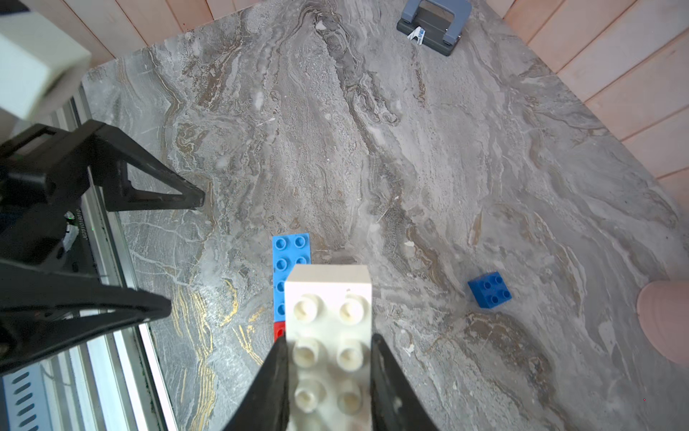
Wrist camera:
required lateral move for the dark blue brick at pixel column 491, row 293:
right
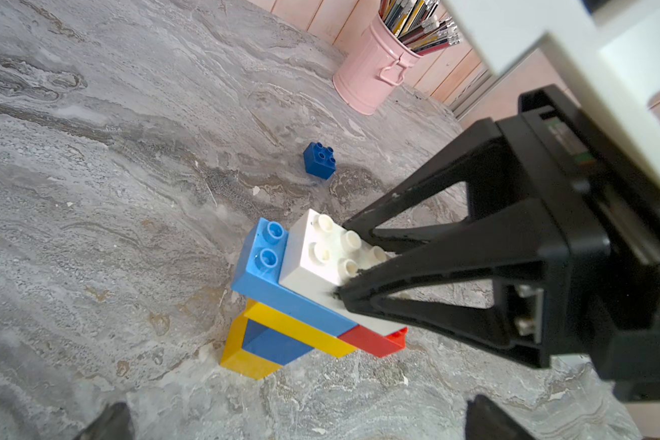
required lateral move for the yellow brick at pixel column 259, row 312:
left
